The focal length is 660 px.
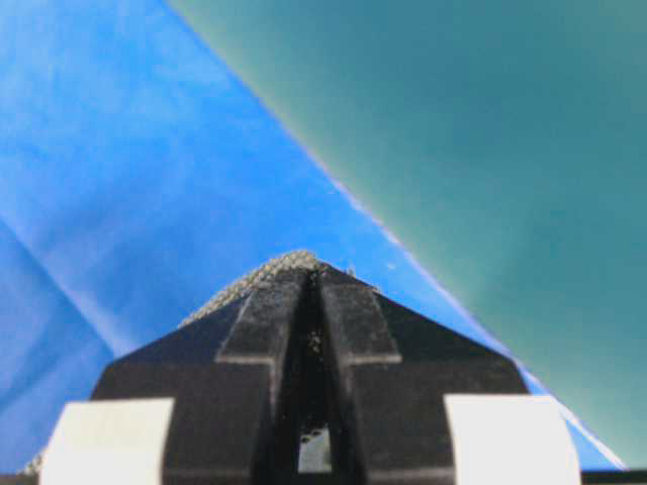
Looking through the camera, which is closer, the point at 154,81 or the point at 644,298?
the point at 644,298

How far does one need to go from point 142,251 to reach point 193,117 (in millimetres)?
88

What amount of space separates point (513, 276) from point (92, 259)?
8.67 inches

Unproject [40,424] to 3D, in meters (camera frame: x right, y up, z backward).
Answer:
(-0.138, -0.086, -0.326)

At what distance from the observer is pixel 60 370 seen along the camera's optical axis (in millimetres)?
334

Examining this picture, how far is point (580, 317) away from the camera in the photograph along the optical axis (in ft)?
1.010

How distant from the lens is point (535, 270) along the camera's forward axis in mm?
307

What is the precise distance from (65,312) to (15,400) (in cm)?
4.9

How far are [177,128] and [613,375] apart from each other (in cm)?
27.2

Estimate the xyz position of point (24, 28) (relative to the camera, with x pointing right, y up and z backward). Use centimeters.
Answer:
(-17.9, 13.5, -39.8)

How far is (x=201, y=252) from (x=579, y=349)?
0.204m

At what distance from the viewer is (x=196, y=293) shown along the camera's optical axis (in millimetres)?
355

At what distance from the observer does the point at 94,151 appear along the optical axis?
37.6cm

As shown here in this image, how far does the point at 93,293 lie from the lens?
34.9cm

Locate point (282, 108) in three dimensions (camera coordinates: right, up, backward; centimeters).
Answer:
(-2.1, 8.3, -38.1)

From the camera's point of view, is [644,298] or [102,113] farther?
[102,113]

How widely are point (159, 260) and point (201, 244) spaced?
25 mm

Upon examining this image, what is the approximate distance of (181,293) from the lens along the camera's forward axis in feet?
1.161

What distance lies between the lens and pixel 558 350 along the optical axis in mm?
341

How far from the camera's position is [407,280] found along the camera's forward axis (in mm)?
373
